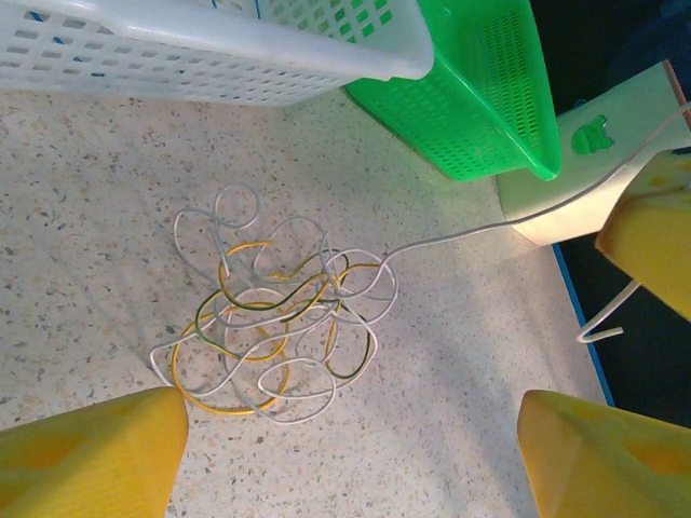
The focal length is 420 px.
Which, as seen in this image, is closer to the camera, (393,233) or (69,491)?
(69,491)

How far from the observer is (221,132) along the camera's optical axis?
0.863 feet

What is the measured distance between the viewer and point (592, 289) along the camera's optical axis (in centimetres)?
64.4

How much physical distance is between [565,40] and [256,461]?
73.7cm

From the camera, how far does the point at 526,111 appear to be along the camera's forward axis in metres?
0.465

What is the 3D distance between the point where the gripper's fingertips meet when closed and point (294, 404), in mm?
158

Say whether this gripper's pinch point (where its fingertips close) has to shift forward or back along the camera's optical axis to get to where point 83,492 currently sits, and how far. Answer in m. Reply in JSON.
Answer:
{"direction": "back", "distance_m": 0.033}

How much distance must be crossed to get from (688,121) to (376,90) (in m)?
0.307

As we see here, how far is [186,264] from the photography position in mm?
221

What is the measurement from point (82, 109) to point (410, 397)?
272 mm

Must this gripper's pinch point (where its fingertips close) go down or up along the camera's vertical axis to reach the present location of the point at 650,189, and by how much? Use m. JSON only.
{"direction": "up", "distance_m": 0.051}

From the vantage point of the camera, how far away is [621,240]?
0.100 metres

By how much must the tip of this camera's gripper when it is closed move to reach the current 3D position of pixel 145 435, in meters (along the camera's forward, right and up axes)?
(-0.016, -0.038, 0.001)

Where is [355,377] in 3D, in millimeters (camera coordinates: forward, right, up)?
(277, 7, -78)

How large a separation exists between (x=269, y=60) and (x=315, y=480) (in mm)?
214

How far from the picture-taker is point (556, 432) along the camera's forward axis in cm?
7.7

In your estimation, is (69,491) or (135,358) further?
(135,358)

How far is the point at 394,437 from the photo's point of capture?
28.5 centimetres

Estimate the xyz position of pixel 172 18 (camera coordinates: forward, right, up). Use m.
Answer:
(0.130, -0.054, 0.075)

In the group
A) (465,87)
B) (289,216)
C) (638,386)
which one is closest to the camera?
(289,216)

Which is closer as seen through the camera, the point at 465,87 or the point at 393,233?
the point at 465,87

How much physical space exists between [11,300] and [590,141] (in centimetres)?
52.5

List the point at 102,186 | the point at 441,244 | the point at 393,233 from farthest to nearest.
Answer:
the point at 441,244 → the point at 393,233 → the point at 102,186

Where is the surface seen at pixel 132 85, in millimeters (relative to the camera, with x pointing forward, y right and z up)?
(203, -104, 84)

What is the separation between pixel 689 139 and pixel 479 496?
37.7 centimetres

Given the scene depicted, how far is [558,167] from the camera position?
412 millimetres

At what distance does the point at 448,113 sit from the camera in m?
0.347
